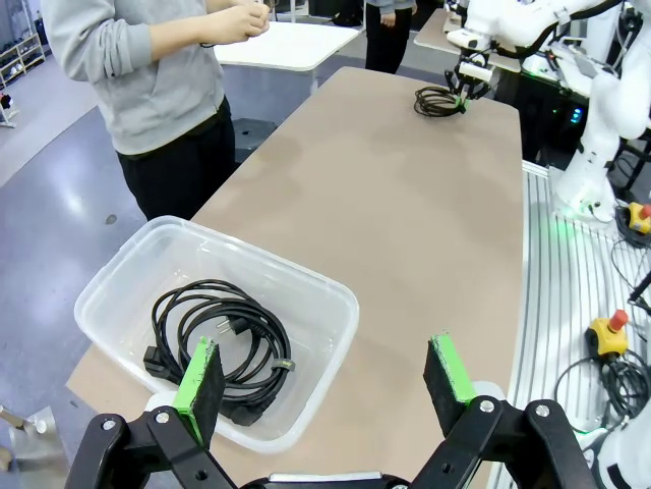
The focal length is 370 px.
farthest of pixel (190, 68) and pixel (104, 146): pixel (104, 146)
closer to viewer pixel (536, 206) vs pixel (81, 415): pixel (536, 206)
depth order pixel (53, 359) vs pixel (559, 466) - farther: pixel (53, 359)
camera range to pixel (285, 273): 17.5 inches
true distance pixel (53, 359) to pixel (190, 68): 58.0 inches
